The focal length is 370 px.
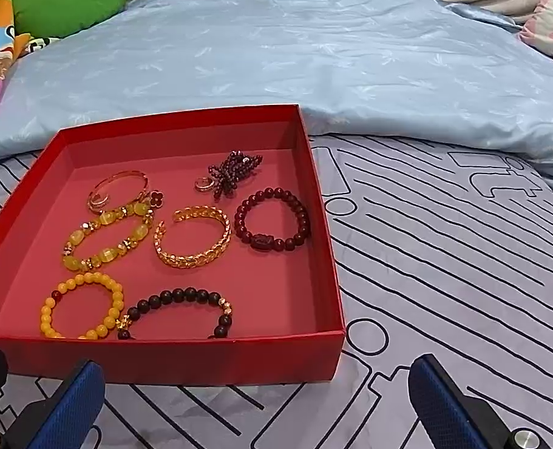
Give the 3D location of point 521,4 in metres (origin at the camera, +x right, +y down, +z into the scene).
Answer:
(0.717, -0.658, 0.783)

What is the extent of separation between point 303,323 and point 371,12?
2.536ft

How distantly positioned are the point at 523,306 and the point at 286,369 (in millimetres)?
175

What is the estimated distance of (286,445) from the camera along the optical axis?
6.47 inches

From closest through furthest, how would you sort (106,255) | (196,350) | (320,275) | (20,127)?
(196,350) < (320,275) < (106,255) < (20,127)

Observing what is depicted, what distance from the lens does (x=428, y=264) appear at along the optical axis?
0.820 feet

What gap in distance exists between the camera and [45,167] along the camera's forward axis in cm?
30.0

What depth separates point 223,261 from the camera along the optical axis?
0.26m

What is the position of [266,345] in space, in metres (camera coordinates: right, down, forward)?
(-0.004, 0.052, 0.157)

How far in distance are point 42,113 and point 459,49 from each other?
0.68 metres

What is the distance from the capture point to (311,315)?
0.22m

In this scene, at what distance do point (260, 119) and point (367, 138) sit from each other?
11.3 centimetres

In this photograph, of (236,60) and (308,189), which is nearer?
(308,189)

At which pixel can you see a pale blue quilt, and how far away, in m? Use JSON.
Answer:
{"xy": [315, 50], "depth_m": 0.501}

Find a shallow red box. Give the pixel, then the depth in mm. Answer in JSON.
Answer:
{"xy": [0, 269], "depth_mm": 227}

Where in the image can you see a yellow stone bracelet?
[106,238]

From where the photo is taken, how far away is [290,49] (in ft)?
1.65

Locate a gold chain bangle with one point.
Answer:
(194,235)

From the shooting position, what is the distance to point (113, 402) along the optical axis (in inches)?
7.06

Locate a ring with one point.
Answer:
(198, 184)

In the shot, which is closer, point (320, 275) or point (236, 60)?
point (320, 275)

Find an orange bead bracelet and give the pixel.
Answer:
[82, 306]

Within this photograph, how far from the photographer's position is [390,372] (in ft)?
0.63
